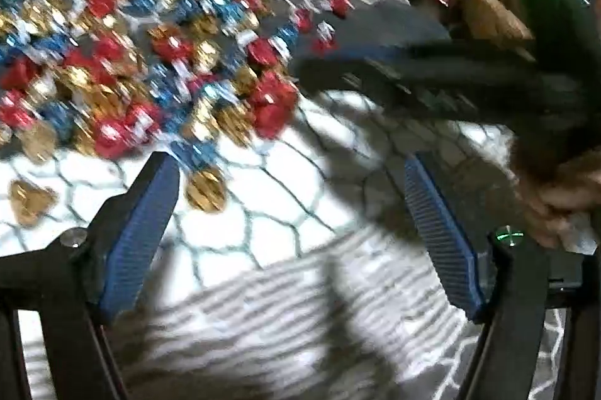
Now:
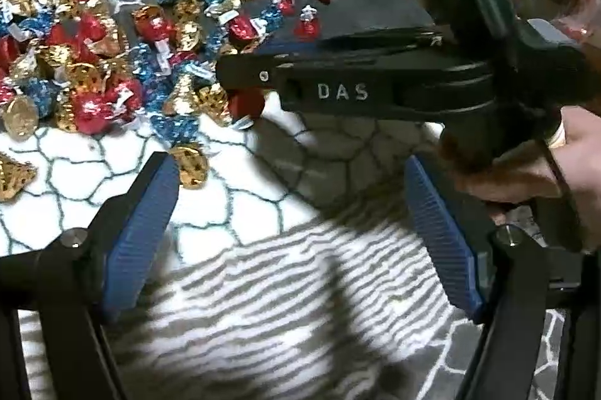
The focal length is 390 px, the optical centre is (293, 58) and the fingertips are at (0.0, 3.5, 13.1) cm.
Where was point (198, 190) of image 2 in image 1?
[217, 214]
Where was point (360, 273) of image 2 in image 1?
[374, 294]
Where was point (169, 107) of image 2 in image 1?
[188, 130]
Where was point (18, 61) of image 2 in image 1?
[35, 83]
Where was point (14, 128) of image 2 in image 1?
[33, 152]
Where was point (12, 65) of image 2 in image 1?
[29, 86]
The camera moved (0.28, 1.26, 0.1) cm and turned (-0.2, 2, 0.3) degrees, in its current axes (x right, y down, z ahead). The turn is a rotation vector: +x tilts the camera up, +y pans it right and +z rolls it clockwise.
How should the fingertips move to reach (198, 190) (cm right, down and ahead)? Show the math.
Match in image 1: (217, 214)
Lens distortion: too large to triangulate
Depth ≈ 17.8 cm
Right of the camera ≈ -4.6 cm
Down from the camera ≈ 6.4 cm
From the fingertips = (right, down, depth) - fingertips = (-4.6, 6.4, 17.8) - (0.0, 3.5, 13.1) = (-4.6, 2.9, 4.7) cm
Between the fingers? no
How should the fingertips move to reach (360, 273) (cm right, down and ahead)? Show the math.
Match in image 1: (374, 294)
Lens distortion: too large to triangulate
Depth ≈ 16.6 cm
Right of the camera ≈ 3.3 cm
Down from the camera ≈ 10.4 cm
From the fingertips = (right, down, depth) - fingertips = (3.3, 10.4, 16.6) - (0.0, 3.5, 13.1) = (3.3, 6.9, 3.5) cm
Between the fingers? no
